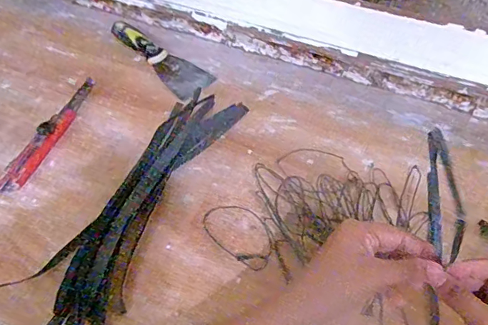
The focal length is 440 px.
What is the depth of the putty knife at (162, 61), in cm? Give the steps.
Edge pixels: (110, 28), (207, 87)
Actual span across the view ≈ 16.1 cm
Span in the image = √((207 − 110)² + (87 − 28)²) = 114 px
Depth = focal length × actual span / span in the image = 440 × 16.1 / 114 = 62.1 cm
